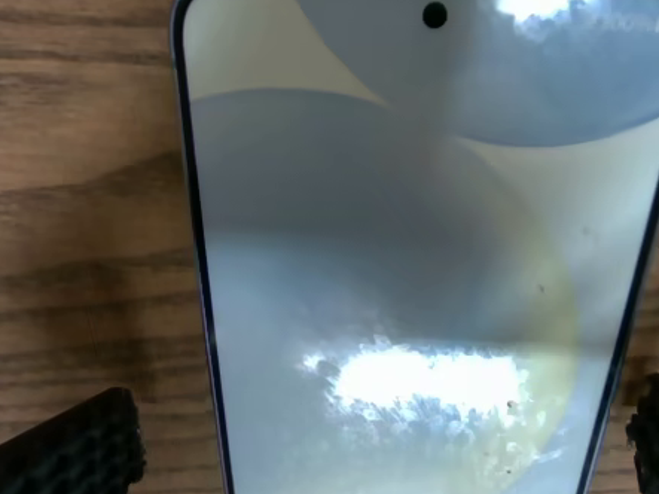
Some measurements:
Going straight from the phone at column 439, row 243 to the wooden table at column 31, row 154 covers seventy-two millimetres.
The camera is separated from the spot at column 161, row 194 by eighty-eight millimetres.
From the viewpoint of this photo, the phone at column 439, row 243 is seventy-nine millimetres away.
